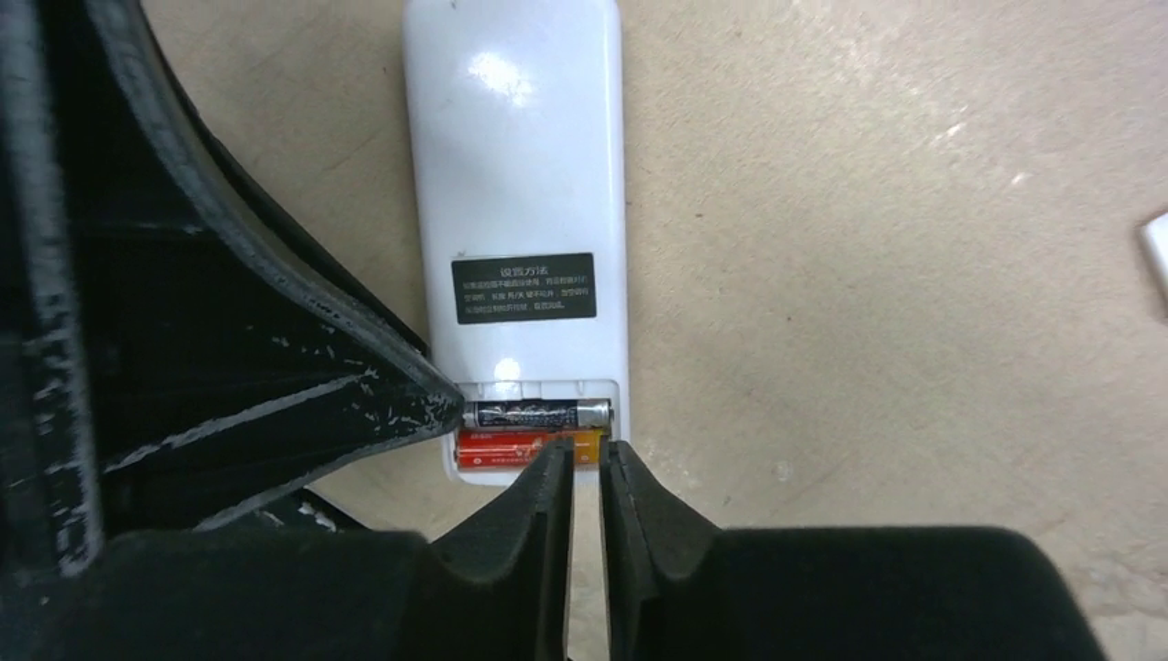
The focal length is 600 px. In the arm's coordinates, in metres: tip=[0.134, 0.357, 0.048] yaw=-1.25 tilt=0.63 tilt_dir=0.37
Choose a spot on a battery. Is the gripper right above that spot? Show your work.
Battery: at (548, 413)
Where the gripper would land: (591, 419)
Error right in the image ≈ -0.012 m
Error up in the image ≈ 0.002 m
Image right, in the arm's axes = (cos(yaw), sin(yaw)) = (cos(-1.25), sin(-1.25)) = (0.315, -0.949)
Image up, in the arm's axes = (-sin(yaw), cos(yaw)) = (0.949, 0.315)
Move = error right * image right + error up * image up = -0.012 * (0.315, -0.949) + 0.002 * (0.949, 0.315) = (-0.002, 0.012) m
Target = tip + move = (0.134, 0.357) + (-0.002, 0.012) = (0.132, 0.369) m
Distance to move = sqrt((-0.002)^2 + 0.012^2) = 0.012 m
Lined up (within 0.02 m)? 0.012 < 0.02, so yes
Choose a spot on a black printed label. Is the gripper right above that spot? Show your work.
Black printed label: at (513, 288)
Where the gripper would land: (591, 419)
Error right in the image ≈ -0.020 m
Error up in the image ≈ 0.037 m
Image right, in the arm's axes = (cos(yaw), sin(yaw)) = (cos(-1.25), sin(-1.25)) = (0.315, -0.949)
Image up, in the arm's axes = (-sin(yaw), cos(yaw)) = (0.949, 0.315)
Move = error right * image right + error up * image up = -0.020 * (0.315, -0.949) + 0.037 * (0.949, 0.315) = (0.029, 0.031) m
Target = tip + move = (0.134, 0.357) + (0.029, 0.031) = (0.163, 0.388) m
Distance to move = sqrt(0.029^2 + 0.031^2) = 0.042 m
Lined up (within 0.02 m)? 0.042 >= 0.02, so no
